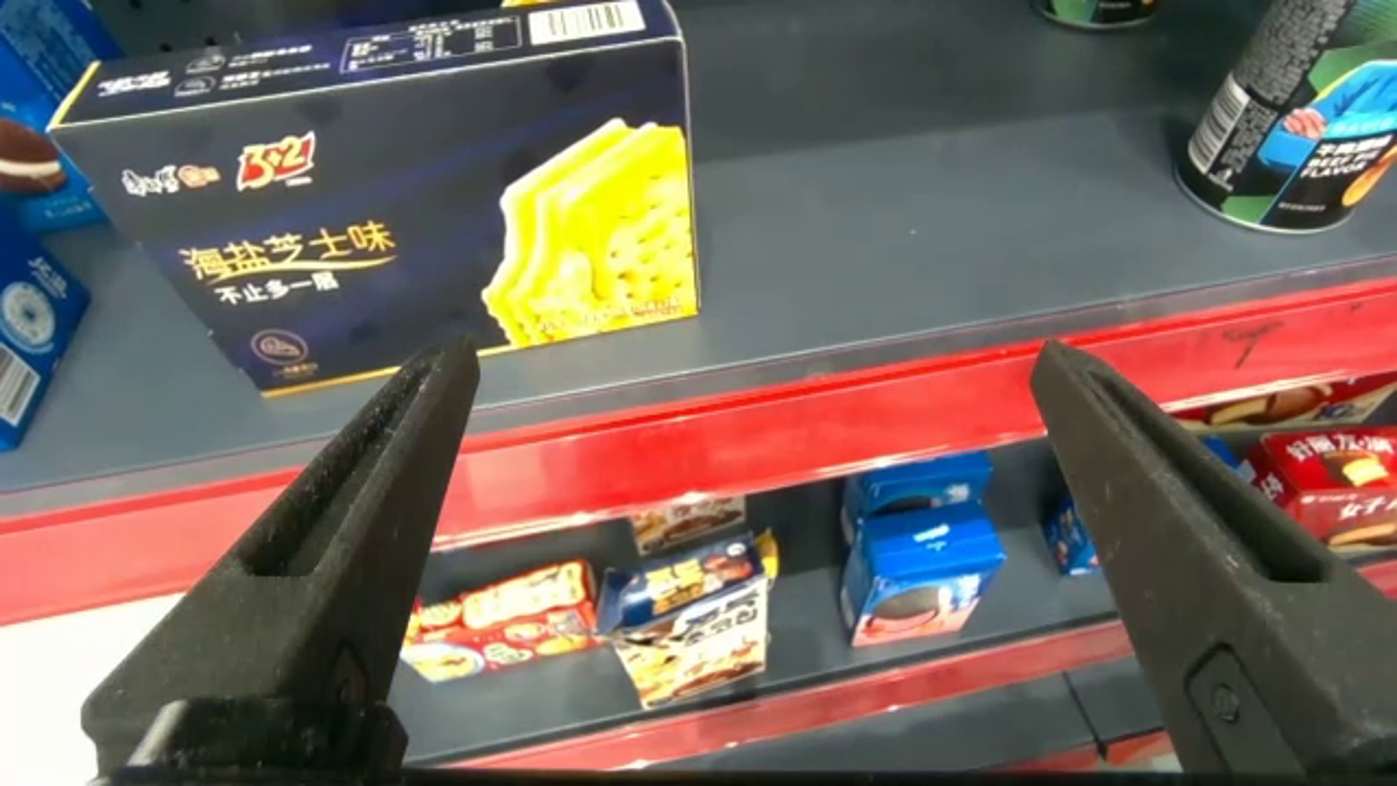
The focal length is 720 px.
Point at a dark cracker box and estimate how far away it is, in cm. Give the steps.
Location: (415, 186)
Opposite edges: (132, 238), (691, 151)
Apparent span = √((691 − 132)² + (238 − 151)²) = 566 px
True span ≈ 16.4 cm
Depth = focal length × true span ÷ apparent span = 720 × 16.4 ÷ 566 = 20.9 cm
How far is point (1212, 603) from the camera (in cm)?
8.1
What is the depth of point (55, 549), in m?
0.24
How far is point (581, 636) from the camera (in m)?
0.58
